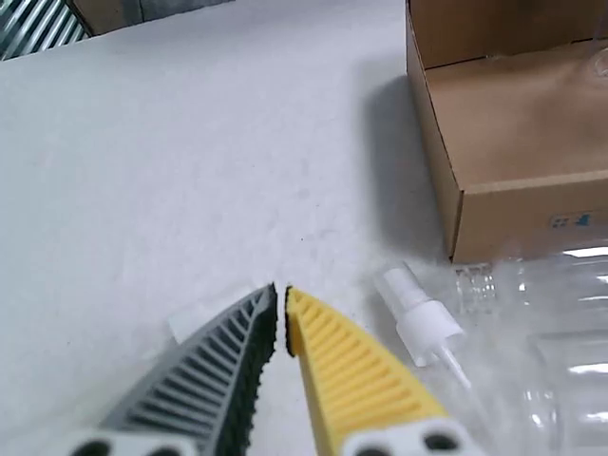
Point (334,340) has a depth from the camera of 107 mm.
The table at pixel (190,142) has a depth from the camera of 270 mm.
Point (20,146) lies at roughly 298 mm from the camera.
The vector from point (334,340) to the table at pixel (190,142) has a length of 196 mm.
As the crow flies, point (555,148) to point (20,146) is 330 mm.
